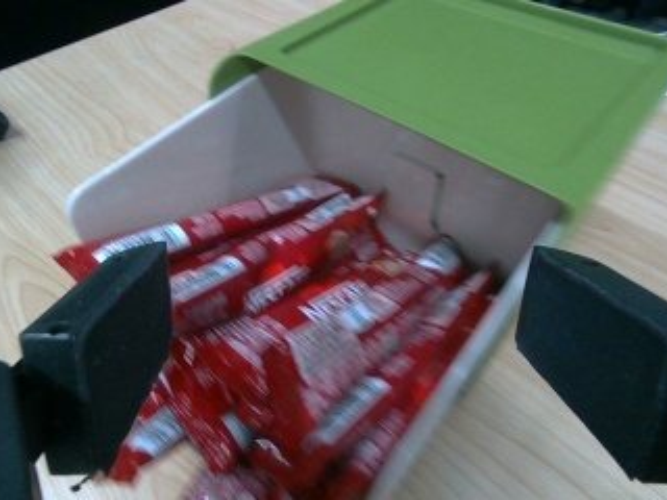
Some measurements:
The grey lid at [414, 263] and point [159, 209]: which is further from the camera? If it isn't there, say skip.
skip
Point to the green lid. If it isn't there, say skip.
[474, 84]
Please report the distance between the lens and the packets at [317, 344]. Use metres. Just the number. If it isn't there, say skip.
0.141
